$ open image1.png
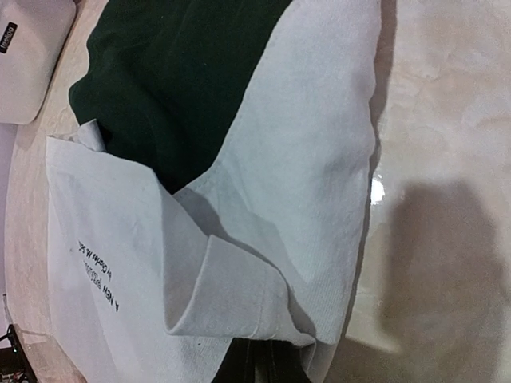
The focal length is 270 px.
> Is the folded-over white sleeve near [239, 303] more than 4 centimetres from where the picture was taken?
yes
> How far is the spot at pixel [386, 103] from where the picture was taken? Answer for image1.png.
approx. 9.0 centimetres
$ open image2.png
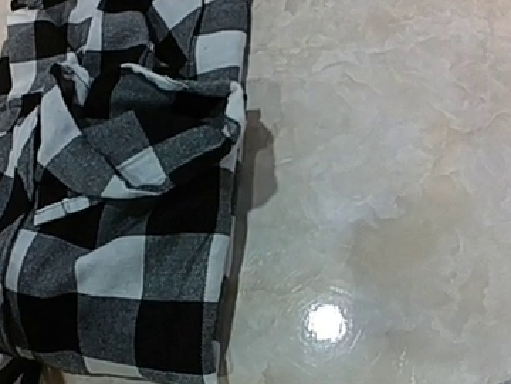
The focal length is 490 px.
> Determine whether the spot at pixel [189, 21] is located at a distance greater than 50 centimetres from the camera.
no
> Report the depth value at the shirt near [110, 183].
approx. 25.7 centimetres
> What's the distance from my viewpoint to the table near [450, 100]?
approx. 28.4 centimetres
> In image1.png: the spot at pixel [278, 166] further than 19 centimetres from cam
no
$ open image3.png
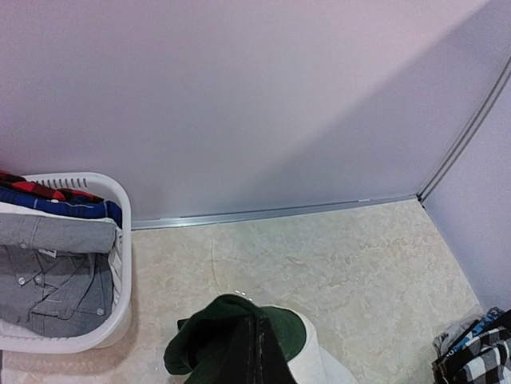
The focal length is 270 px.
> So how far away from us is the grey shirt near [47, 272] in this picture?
approx. 33.9 centimetres
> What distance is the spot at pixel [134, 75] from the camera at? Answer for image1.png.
approx. 14.0 centimetres
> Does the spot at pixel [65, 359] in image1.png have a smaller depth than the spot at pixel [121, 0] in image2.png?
yes
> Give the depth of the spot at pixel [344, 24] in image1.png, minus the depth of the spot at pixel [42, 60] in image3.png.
-17.8 centimetres
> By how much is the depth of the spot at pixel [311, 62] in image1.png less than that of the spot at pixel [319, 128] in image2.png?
21.6 centimetres
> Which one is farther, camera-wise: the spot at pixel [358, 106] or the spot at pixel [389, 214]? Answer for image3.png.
the spot at pixel [389, 214]
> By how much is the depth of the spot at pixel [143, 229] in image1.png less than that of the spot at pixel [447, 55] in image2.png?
18.0 centimetres
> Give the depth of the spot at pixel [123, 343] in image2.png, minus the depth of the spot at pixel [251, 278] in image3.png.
-25.0 centimetres
